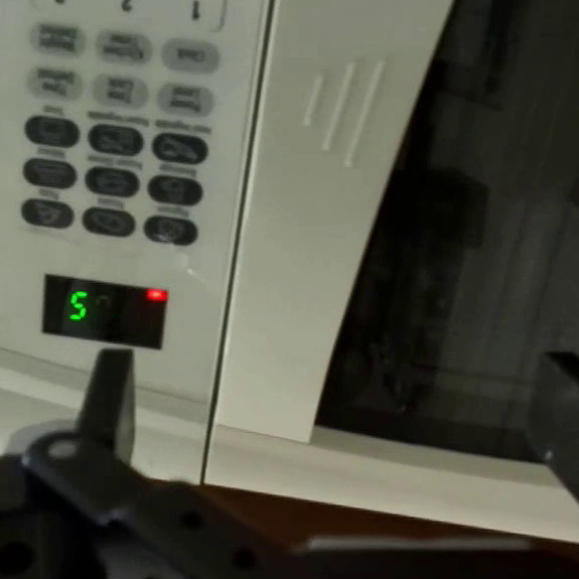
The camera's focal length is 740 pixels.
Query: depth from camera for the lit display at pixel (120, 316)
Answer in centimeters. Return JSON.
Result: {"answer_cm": 20.8}
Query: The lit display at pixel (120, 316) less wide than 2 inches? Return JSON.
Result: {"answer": true}
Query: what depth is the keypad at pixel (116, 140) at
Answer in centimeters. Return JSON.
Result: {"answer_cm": 19.4}
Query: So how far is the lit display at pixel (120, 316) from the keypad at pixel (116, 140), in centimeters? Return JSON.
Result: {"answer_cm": 4.9}
